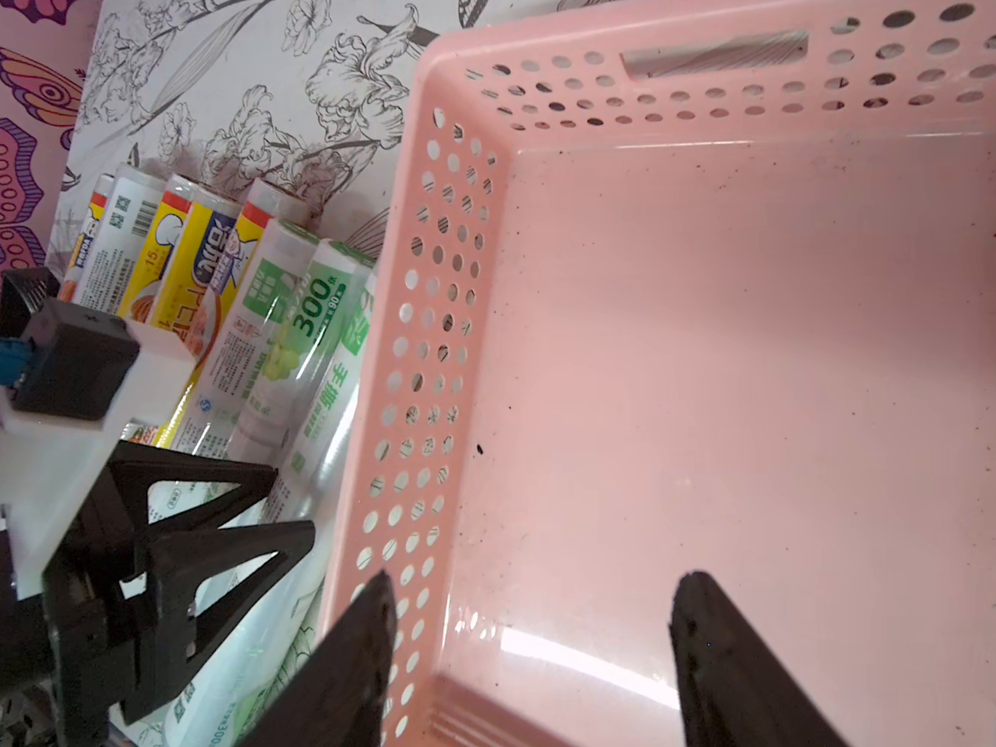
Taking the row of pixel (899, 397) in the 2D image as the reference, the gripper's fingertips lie below it.
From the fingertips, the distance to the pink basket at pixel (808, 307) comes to 179 millimetres.
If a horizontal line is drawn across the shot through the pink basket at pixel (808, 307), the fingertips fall below it.
